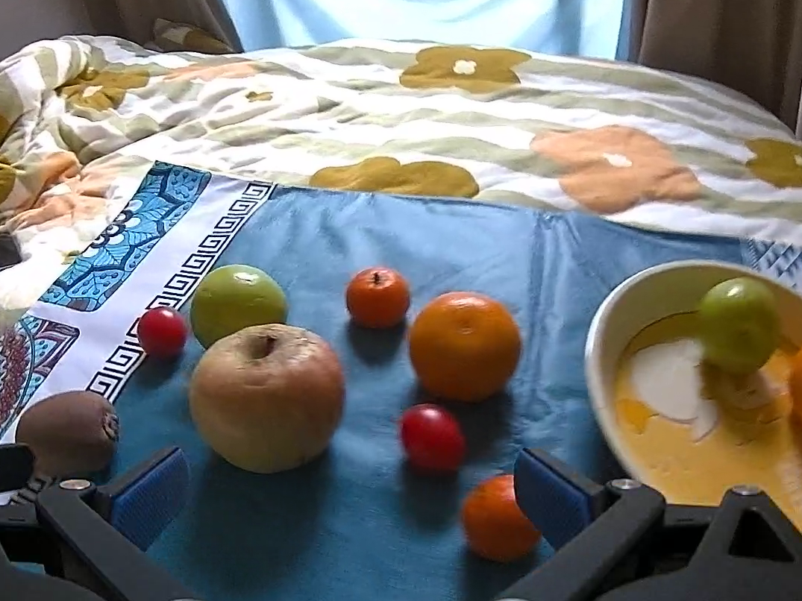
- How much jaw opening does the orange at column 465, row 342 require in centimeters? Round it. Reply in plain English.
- Measured across, the orange at column 465, row 342 comes to 6cm.
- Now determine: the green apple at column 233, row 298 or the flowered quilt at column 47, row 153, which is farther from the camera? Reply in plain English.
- Between the green apple at column 233, row 298 and the flowered quilt, the greater distance from the camera belongs to the flowered quilt.
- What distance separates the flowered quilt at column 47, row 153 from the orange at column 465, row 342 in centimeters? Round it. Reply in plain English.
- The flowered quilt at column 47, row 153 and the orange at column 465, row 342 sit about 101cm from each other.
